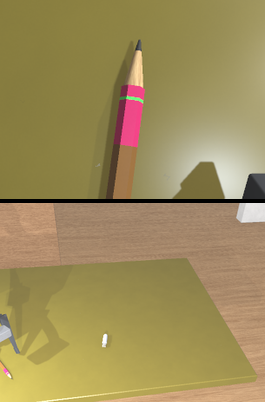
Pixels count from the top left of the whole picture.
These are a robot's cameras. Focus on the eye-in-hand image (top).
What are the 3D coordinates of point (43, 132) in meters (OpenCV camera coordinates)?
(-0.038, 0.014, 0.111)

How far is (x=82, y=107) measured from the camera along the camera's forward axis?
11.5 cm

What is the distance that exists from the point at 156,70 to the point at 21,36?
6.1cm

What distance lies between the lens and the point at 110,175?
0.106 metres

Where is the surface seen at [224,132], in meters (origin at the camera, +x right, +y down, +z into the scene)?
(0.040, 0.015, 0.121)

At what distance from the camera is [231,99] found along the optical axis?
124mm

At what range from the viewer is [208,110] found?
122 mm

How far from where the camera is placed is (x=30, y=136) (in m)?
0.110

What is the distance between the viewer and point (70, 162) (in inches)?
4.35

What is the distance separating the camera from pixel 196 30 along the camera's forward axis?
128 mm

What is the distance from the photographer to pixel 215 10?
131 mm

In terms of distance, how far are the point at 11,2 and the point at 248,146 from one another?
0.122 metres

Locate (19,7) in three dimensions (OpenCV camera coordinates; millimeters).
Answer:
(-50, -41, 120)

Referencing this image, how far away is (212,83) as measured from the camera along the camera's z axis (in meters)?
0.124
